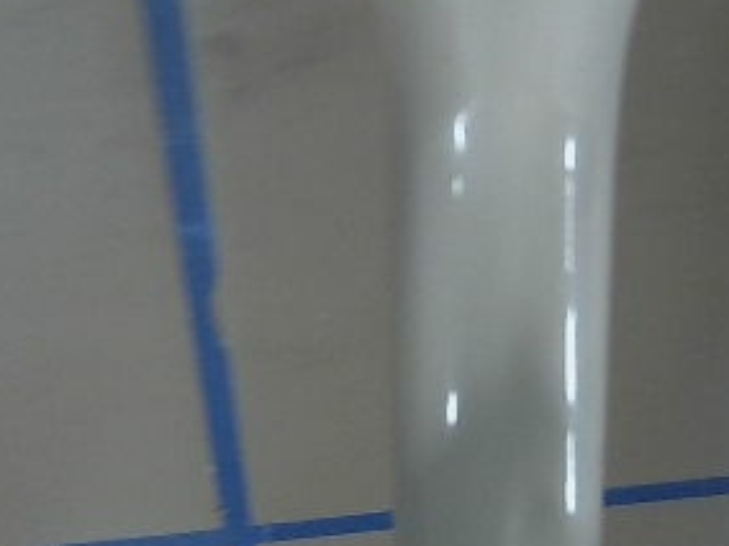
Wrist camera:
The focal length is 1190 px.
How far would I have to move to get from the surface at (712, 80) to the surface at (124, 162) in a straight line? -> It's about 15.4cm.
Answer this for the image: the surface at (296, 344) closer to the camera than the surface at (124, 162)? -> no
Work out how far the surface at (101, 55) is from the camera's viewpoint. -> The camera is 28.5cm from the surface at (101, 55).
Please report the distance between the lens and the surface at (62, 378). -> Approximately 35.6cm.
Determine whether the surface at (532, 511) is positioned farther from the camera than the surface at (712, 80). -> no
how far is it the surface at (296, 344) to the surface at (101, 55) -> ~11.0cm
need distance the surface at (532, 511) to the surface at (62, 378) -> 25.4cm
Quick one: depth of the surface at (473, 442)? -> Close to 12.4cm.
